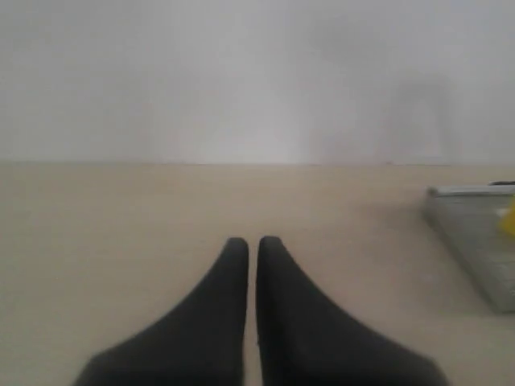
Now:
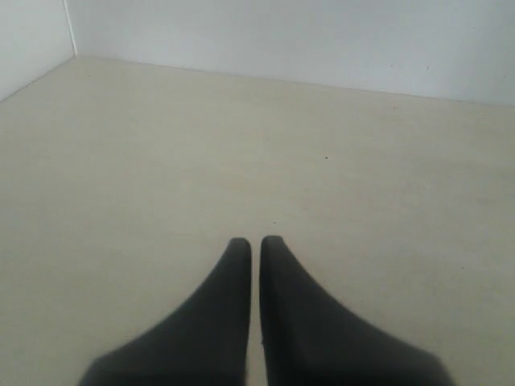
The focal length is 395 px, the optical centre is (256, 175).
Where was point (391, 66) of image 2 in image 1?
[256, 143]
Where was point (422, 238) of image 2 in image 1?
hidden
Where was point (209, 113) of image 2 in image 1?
[105, 214]
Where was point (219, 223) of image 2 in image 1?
[126, 328]
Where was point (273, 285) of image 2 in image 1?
on the gripper
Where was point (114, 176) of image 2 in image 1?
[22, 303]
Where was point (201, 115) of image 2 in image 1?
[98, 217]
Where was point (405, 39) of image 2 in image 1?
[262, 122]
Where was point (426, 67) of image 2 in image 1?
[283, 141]
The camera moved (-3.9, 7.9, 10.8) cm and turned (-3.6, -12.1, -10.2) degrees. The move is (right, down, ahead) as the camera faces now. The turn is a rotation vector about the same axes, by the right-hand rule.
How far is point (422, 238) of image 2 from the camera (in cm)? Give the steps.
Same point in image 1: hidden, so can't triangulate
Depth ≈ 38.6 cm
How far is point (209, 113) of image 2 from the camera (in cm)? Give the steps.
Same point in image 1: (105, 214)
Lens distortion: small
Without the rotation = (105, 214) rotated by (3.6, 12.1, 10.2) degrees = (193, 169)
Parallax in y = 169 - 113 = 56 px
Pixels from centre = 169 - 175 = -6 px
Depth = (focal length * move down - pixels from centre * move ahead) / parallax = (395 * 7.9 - (-6) * 10.8) / 56 = (3120.5 - (-64.8)) / 56 = 3185.3 / 56 = 56.9 cm
